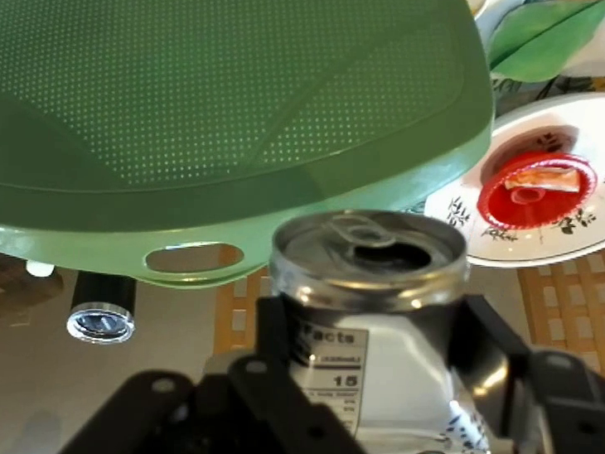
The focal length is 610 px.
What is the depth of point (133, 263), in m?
0.270
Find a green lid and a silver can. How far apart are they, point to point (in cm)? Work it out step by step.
Green lid: pixel (173, 99), depth: about 26.3 cm
Silver can: pixel (369, 265), depth: about 16.1 cm
Difference across the image: about 9.7 cm
Depth difference = 26.3 - 16.1 = 10.2 cm
Distance = sqrt(difference across the image^2 + depth difference^2) = sqrt(9.7^2 + 10.2^2) = 14.1 cm
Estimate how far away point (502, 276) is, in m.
1.778
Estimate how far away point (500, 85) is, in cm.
73.6
